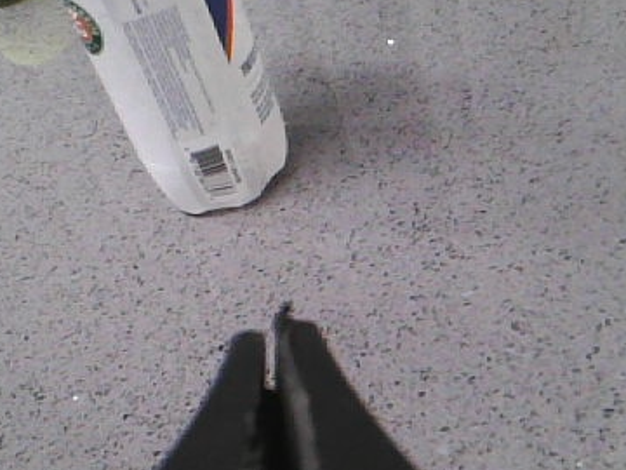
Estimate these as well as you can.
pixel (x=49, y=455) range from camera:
344 millimetres
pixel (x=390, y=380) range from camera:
331 millimetres
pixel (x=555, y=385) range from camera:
315 millimetres
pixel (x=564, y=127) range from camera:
405 millimetres
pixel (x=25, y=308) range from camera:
406 millimetres
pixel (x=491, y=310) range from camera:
343 millimetres
